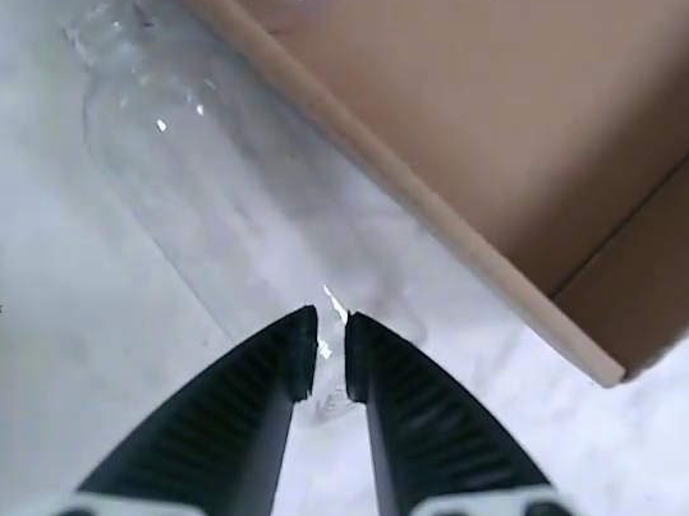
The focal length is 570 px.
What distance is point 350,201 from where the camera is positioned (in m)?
0.170

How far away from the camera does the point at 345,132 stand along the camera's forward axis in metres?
0.121

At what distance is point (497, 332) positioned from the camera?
0.175 metres

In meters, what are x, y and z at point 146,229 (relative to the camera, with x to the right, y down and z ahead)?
(-0.058, -0.008, 0.170)

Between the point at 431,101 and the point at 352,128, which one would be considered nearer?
the point at 352,128

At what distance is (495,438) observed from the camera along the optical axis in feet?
0.310

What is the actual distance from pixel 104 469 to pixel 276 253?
0.305 feet

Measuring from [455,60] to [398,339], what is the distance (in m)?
0.087

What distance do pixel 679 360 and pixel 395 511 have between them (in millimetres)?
133

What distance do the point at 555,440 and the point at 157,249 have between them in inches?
5.29

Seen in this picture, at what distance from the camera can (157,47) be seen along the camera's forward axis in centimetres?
16.6

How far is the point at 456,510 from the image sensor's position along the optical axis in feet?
0.255

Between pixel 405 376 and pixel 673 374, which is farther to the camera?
pixel 673 374

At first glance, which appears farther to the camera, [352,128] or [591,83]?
[591,83]

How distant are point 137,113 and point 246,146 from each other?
32mm

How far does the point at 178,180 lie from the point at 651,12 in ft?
0.475

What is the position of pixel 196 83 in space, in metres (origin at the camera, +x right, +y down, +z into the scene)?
(-0.042, -0.050, 0.166)

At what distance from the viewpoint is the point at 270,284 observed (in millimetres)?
172

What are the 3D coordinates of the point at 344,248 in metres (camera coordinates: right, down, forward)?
(0.000, -0.003, 0.171)

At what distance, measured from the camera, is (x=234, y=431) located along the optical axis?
0.097 meters

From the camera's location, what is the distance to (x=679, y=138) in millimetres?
169
